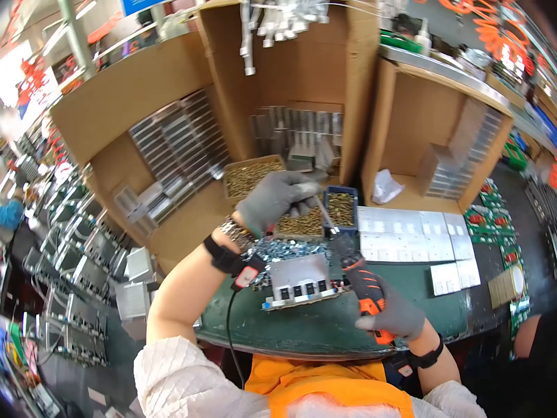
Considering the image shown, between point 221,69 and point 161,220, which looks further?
point 161,220

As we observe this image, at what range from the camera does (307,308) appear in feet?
1.54

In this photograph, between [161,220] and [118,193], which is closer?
[118,193]

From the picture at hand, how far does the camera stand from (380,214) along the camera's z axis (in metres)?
0.58

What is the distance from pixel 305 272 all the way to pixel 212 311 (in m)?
0.27

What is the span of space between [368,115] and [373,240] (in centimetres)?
32.4

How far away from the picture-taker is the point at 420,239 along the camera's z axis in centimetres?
51.9

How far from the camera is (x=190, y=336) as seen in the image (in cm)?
27.9

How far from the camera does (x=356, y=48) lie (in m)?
0.29

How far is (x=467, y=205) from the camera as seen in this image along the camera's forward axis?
57.3 cm

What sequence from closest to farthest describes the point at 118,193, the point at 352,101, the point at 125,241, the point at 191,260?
the point at 191,260 < the point at 352,101 < the point at 118,193 < the point at 125,241

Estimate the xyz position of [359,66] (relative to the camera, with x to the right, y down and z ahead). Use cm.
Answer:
(16.5, -27.8, 33.2)

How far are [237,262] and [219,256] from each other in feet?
0.11

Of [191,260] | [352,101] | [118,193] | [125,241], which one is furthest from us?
[125,241]

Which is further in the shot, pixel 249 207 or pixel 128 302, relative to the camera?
pixel 128 302

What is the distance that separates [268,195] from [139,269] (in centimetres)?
40.6

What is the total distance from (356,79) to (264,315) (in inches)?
21.95

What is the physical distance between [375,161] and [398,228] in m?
0.21

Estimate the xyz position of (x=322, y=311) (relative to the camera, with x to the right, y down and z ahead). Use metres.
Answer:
(0.108, 0.245, 0.464)

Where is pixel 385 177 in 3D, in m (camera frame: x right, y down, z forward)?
(0.358, -0.102, 0.650)

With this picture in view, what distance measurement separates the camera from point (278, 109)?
2.055 feet

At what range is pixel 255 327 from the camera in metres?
0.45

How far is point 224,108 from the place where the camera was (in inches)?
19.67
